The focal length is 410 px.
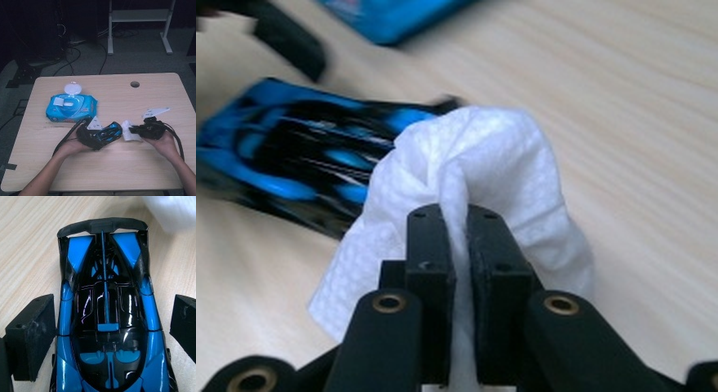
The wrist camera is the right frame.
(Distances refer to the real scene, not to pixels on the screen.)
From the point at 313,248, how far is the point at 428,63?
5.11 inches

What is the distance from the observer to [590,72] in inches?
8.87

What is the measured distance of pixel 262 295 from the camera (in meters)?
0.166

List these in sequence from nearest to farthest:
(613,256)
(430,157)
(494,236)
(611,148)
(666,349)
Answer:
(494,236), (430,157), (666,349), (613,256), (611,148)

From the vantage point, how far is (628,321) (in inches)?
5.92

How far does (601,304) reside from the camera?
15.4 centimetres

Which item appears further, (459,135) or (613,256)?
(613,256)

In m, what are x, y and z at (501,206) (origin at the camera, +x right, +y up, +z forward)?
(0.012, -0.003, 0.112)

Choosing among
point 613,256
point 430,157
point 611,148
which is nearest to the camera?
point 430,157

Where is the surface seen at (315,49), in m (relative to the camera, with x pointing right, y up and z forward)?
(-0.064, 0.067, 0.182)

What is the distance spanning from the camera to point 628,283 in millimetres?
158

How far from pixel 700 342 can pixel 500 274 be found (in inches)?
4.33

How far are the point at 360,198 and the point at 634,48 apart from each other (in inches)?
6.73

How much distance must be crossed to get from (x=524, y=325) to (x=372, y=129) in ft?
0.414

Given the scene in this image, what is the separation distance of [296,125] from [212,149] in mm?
49

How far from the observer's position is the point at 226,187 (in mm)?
152

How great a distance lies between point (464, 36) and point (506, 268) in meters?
0.211

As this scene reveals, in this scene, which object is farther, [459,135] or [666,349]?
[666,349]

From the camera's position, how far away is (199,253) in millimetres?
180

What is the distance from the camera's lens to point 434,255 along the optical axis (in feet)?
0.250

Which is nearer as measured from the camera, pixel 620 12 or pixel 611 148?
pixel 611 148

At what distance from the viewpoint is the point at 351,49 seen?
25.8cm

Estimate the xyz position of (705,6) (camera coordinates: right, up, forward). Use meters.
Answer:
(0.137, 0.105, 0.247)
